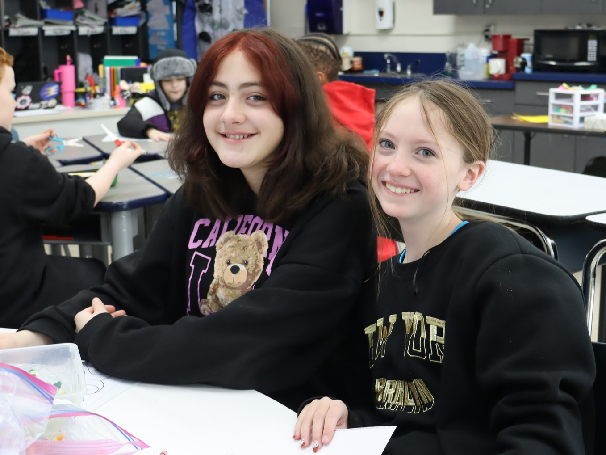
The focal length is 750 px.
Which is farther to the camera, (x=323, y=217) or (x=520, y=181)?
(x=520, y=181)

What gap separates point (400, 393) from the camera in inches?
41.2

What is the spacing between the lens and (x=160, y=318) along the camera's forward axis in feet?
4.63

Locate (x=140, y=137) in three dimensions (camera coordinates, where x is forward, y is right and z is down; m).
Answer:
(3.65, -0.79, -0.43)

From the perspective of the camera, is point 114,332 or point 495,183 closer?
point 114,332

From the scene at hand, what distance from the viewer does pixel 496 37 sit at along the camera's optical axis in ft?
18.6

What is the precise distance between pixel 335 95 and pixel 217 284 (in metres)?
1.29

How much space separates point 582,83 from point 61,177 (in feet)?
13.4

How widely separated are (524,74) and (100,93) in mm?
3191

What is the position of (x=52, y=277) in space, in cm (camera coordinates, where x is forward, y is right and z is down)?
(223, -74, 15)

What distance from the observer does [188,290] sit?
1.36 metres

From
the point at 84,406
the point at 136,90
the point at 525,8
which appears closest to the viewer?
the point at 84,406

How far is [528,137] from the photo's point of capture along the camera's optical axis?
4.25m

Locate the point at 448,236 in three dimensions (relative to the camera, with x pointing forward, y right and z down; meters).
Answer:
(1.06, 0.21, 0.01)

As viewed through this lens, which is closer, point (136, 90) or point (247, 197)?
point (247, 197)

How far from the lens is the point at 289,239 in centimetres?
123

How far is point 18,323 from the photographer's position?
7.03 ft

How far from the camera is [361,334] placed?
122 cm

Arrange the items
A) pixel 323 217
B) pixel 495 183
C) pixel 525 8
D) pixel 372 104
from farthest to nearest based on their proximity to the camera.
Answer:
pixel 525 8, pixel 372 104, pixel 495 183, pixel 323 217

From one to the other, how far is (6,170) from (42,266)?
0.31 meters

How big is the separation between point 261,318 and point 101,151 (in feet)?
7.47

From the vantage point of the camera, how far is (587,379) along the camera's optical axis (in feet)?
2.76

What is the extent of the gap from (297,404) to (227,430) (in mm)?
284
